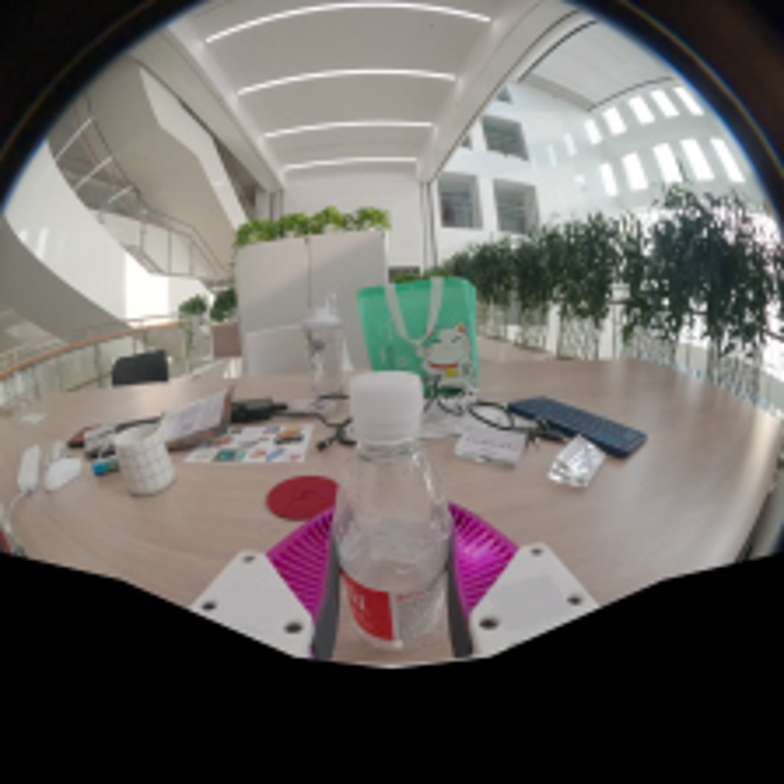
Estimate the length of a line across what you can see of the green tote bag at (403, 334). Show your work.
Real size ≈ 24.2 cm
Edges: (364, 337), (475, 331)
Apparent size = √((475 - 364)² + (337 - 331)²) = 111 px
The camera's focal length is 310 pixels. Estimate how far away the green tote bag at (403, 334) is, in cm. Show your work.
Depth = focal length · real size / apparent size = 310 · 24.2 / 111 = 67.6 cm
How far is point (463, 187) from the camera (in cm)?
588.6
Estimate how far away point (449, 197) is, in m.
6.071
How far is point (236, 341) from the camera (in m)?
2.848
